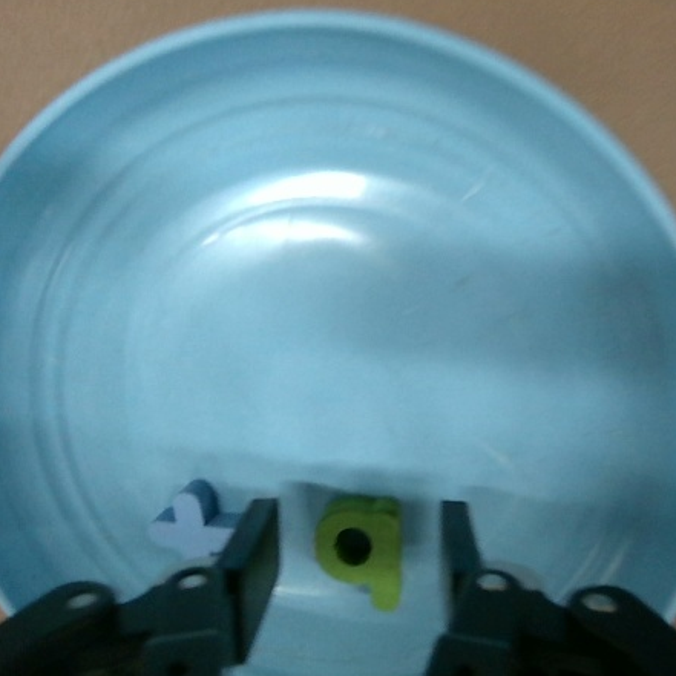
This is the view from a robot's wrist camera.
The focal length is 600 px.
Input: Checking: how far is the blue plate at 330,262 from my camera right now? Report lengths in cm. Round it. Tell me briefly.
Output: Roughly 16 centimetres from the viewpoint.
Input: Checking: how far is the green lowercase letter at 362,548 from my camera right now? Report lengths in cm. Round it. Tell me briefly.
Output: Roughly 17 centimetres from the viewpoint.
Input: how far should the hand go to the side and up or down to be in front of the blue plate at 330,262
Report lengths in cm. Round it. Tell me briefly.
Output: Translate 1 centimetre left and 8 centimetres up.
